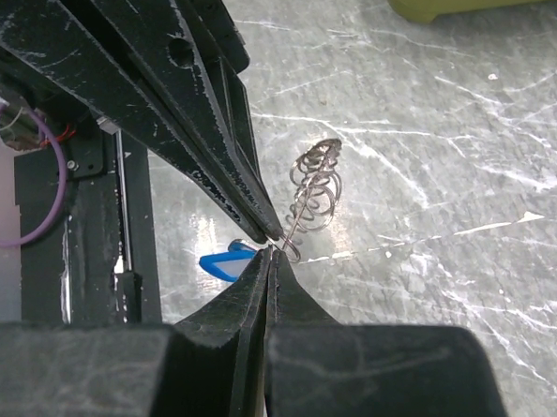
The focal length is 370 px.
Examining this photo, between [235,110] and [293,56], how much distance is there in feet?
1.109

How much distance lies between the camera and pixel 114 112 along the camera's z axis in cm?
12.1

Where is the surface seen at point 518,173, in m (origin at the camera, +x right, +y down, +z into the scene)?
(0.272, -0.039, 0.411)

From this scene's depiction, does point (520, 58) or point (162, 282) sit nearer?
point (162, 282)

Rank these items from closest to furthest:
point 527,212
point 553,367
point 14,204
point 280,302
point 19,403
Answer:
point 19,403 → point 280,302 → point 553,367 → point 527,212 → point 14,204

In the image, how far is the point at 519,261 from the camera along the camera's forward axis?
38.6 cm

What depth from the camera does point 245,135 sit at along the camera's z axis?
0.562 ft

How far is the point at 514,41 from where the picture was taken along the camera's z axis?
45.5 centimetres

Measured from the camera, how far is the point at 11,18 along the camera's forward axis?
0.317 feet

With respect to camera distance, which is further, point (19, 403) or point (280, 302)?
point (280, 302)

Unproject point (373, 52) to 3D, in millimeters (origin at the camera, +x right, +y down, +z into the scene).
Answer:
(121, -197, 466)

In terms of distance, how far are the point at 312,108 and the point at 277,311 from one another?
39.8 centimetres

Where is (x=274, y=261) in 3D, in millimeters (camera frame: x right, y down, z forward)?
(-1, 18, 128)

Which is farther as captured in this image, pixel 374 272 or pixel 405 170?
pixel 405 170

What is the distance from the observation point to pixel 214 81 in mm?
154

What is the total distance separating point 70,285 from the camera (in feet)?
1.355

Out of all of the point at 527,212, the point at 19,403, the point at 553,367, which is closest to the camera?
the point at 19,403

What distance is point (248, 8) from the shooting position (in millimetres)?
499

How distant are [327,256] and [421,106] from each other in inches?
8.48

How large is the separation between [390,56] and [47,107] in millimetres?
413

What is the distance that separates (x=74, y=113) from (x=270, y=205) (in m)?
0.393

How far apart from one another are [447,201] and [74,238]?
0.429 m

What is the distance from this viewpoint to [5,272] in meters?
0.424
